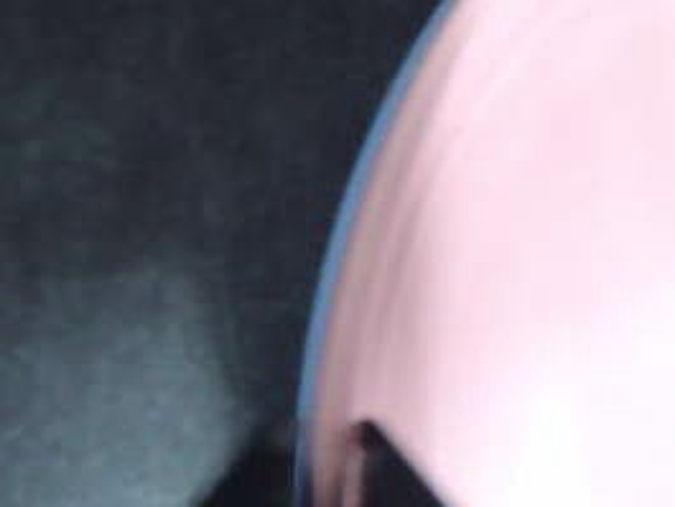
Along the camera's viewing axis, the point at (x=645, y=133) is 17.9 cm out.
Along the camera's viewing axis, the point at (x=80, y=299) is 15.0 cm out.
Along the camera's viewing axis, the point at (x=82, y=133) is 14.9 cm out.
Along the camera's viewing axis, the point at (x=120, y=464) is 15.4 cm out.
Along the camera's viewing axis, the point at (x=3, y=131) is 14.5 cm out.
